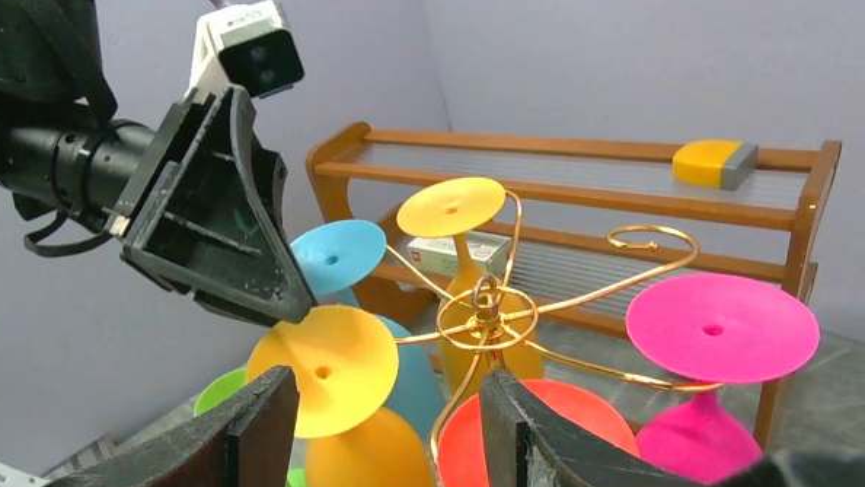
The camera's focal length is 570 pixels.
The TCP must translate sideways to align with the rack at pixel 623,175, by 18.4 cm right.
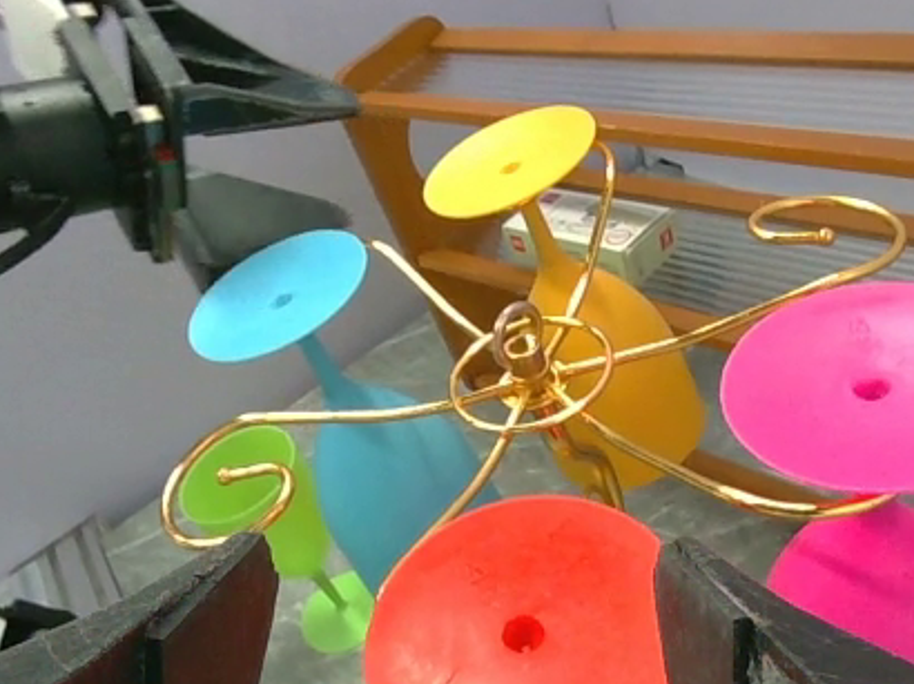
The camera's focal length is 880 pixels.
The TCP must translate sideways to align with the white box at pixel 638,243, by 9.2 cm right.
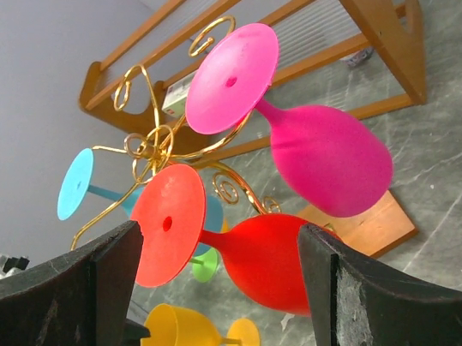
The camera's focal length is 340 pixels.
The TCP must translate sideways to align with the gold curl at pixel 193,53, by 3.1 cm left.
